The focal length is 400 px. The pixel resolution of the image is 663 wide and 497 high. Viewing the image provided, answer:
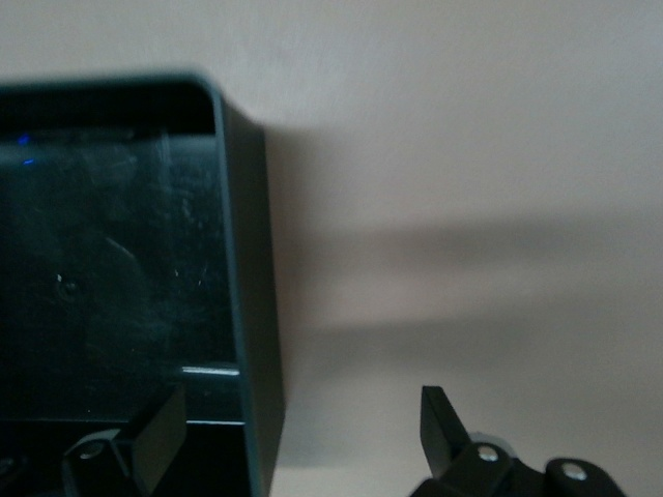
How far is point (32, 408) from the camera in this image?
30.3cm

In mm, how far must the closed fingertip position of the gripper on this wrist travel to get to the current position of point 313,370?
126

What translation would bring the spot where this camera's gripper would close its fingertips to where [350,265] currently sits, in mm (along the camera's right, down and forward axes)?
(22, -49, 105)

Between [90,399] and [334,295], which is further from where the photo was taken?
[90,399]

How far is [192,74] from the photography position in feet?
0.546

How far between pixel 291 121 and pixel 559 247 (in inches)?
7.45

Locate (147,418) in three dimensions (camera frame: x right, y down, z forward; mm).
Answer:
(-57, 52, 122)

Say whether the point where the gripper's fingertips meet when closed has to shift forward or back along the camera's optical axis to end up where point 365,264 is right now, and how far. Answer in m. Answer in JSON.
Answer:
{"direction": "forward", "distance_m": 0.104}

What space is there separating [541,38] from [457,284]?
155 mm

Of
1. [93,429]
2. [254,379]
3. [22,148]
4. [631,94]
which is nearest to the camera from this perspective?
[254,379]

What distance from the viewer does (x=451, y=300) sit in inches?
10.55

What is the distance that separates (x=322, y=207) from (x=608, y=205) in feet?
0.586

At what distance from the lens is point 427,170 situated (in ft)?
0.829

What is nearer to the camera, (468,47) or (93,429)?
(468,47)

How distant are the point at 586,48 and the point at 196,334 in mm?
305

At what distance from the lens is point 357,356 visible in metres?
0.282

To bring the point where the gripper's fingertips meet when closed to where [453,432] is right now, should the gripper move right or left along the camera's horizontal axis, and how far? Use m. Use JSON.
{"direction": "right", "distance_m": 0.045}

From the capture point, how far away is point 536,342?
26.8cm

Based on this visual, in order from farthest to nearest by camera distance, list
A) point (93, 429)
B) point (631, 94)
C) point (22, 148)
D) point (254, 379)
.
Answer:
point (93, 429) → point (22, 148) → point (631, 94) → point (254, 379)

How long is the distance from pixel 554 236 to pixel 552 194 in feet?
0.089

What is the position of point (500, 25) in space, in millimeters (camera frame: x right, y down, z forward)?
(98, -132, 233)

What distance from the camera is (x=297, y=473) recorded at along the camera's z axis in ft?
1.001

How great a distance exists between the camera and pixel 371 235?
0.264 m

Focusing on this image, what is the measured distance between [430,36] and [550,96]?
80mm

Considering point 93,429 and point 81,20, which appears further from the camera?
point 93,429

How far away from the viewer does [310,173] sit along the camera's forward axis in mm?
259

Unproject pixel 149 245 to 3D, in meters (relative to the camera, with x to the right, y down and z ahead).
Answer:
(-0.124, -0.003, 0.269)
